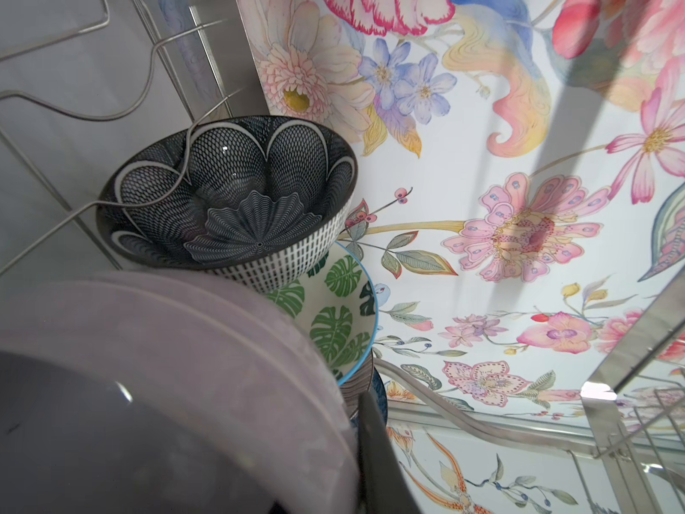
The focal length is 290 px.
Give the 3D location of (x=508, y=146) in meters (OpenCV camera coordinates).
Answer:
(0.148, -0.092, 0.252)

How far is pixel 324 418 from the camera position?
0.218ft

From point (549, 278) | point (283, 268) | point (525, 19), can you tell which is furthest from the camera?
point (549, 278)

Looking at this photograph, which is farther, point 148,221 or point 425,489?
point 425,489

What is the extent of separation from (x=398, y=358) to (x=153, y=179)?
52.3 centimetres

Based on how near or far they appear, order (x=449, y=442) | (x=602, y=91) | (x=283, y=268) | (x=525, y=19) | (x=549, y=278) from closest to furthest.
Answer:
(x=283, y=268) → (x=525, y=19) → (x=602, y=91) → (x=549, y=278) → (x=449, y=442)

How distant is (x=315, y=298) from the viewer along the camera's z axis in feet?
0.728

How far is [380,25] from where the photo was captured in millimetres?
203

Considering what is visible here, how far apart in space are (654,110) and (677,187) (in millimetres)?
83

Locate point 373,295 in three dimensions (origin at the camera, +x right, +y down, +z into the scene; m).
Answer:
(0.021, 0.024, 0.199)

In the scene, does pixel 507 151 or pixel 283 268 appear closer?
pixel 283 268

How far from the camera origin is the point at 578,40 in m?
0.192

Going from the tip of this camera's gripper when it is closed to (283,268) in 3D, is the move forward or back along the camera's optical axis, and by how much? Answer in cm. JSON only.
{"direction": "forward", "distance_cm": 2.4}

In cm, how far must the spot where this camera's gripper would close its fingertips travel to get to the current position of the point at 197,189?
13.5

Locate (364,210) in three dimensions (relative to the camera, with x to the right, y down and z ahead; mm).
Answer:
(25, -51, 329)

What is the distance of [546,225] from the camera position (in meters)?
0.302

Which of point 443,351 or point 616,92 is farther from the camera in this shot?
point 443,351

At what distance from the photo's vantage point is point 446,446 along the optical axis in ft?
2.092

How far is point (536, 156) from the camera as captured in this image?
0.253 meters

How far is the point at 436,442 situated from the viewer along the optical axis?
645 millimetres

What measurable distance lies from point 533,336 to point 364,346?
14.97 inches

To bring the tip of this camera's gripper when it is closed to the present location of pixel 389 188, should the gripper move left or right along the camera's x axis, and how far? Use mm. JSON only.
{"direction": "right", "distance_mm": 51}

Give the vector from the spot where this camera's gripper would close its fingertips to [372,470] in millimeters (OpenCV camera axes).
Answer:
(8, -3, -32)

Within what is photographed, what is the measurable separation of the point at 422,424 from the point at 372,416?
2.246ft

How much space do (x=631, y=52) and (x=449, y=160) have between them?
133 mm

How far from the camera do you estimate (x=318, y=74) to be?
0.231m

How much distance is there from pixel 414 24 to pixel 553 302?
0.359m
